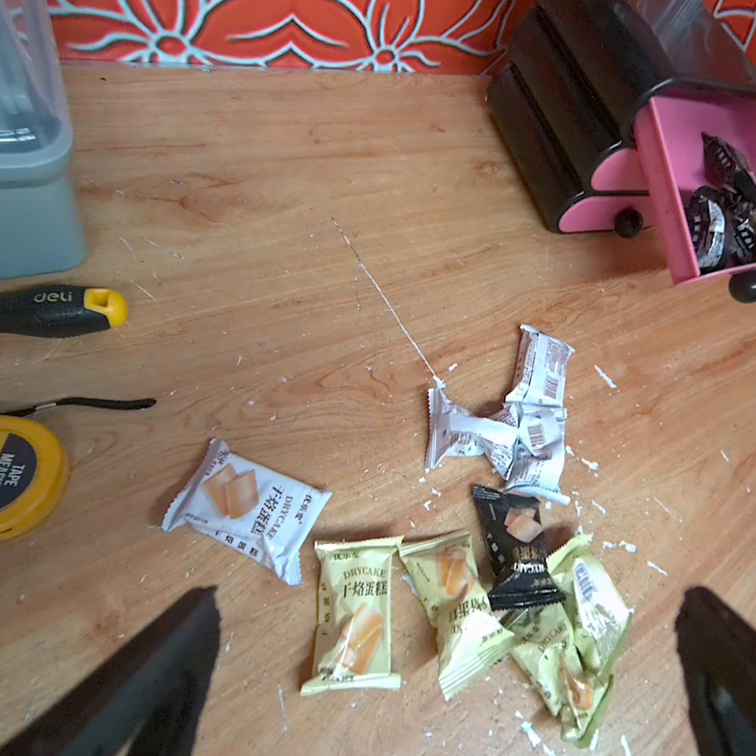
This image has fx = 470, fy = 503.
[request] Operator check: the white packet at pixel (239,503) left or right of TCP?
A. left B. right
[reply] A
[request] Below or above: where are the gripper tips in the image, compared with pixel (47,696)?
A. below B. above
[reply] B
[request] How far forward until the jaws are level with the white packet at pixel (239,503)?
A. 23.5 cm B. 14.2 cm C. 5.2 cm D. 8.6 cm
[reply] B
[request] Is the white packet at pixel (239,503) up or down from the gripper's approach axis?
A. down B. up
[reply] A
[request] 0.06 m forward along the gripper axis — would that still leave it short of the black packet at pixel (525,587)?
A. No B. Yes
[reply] B
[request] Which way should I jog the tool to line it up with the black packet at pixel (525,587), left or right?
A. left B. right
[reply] B
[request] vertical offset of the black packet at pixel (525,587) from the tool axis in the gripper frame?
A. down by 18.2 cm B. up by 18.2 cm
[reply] A
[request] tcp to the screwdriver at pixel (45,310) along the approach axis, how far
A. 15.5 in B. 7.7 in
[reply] B
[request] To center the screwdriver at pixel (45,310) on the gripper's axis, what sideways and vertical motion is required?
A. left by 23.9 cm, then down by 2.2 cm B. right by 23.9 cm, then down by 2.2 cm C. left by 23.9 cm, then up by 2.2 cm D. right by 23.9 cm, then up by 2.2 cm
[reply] A
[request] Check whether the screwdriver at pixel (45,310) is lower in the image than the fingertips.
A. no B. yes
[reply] A
